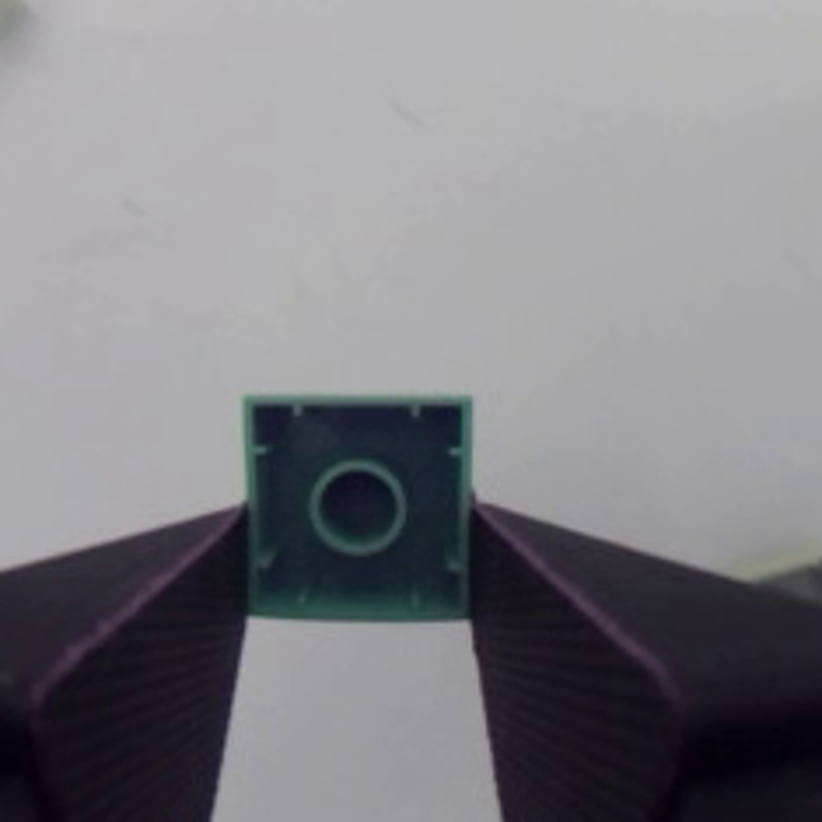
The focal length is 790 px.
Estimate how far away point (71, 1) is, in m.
0.29
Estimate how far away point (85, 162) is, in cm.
26.6
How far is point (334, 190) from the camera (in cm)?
23.4
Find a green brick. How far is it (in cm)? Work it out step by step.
Pixel: (362, 505)
Opposite edges: (246, 510), (470, 510)
Apparent size = 470 − 246 = 224 px
Actual size ≈ 3.1 cm
Distance from the camera = focal length × actual size ÷ apparent size = 790 × 3.1 ÷ 224 = 10.9 cm
